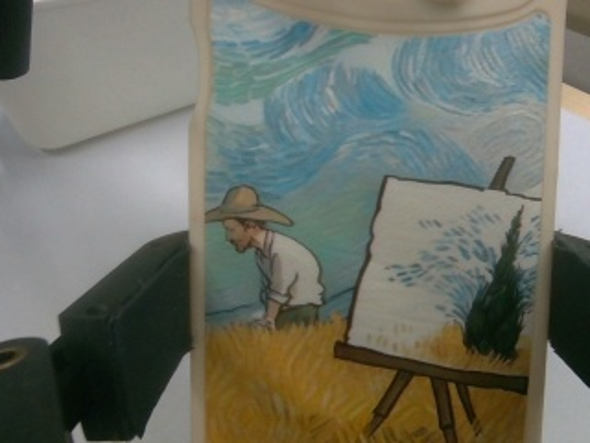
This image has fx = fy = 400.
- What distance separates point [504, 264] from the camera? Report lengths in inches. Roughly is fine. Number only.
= 3
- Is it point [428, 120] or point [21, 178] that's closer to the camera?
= point [428, 120]
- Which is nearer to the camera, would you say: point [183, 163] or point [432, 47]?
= point [432, 47]
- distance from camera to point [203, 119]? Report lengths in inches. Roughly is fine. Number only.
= 3
